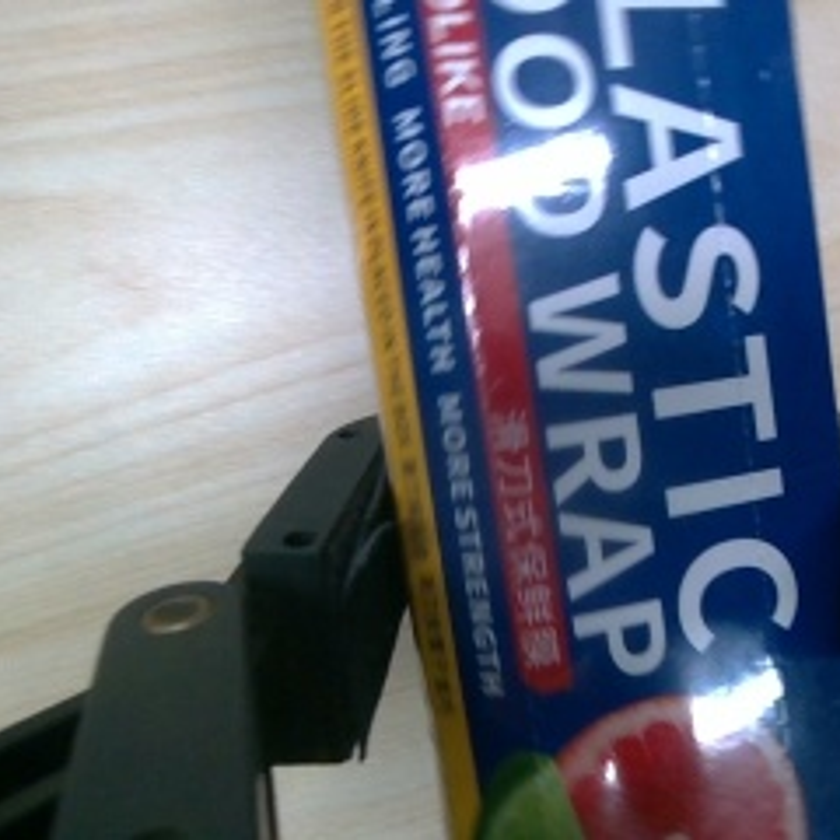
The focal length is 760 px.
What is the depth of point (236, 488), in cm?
12.4
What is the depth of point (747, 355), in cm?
7.0
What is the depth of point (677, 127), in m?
0.068
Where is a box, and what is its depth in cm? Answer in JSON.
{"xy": [572, 131], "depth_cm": 6.6}
